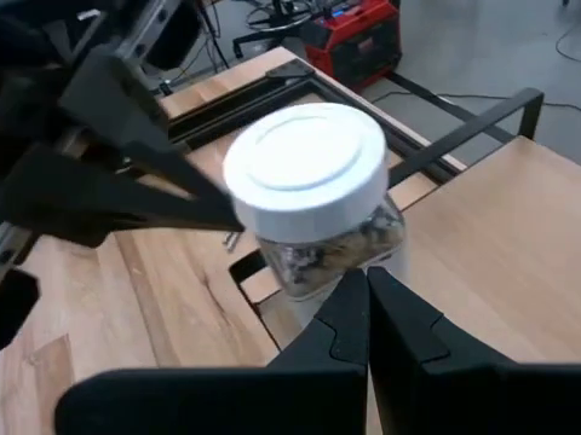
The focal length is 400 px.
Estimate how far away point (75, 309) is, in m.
0.409
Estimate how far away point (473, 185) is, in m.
0.233
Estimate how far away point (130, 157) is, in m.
0.150
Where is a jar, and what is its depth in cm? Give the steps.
Position in the image: (304, 163)
Opposite edges: (255, 234), (386, 171)
Size in the image = sqrt((386 - 255)**2 + (234 - 171)**2) = 145 px
True size ~ 3.8 cm
Distance from the camera = focal length * true size / size in the image = 400 * 3.8 / 145 = 10.5 cm
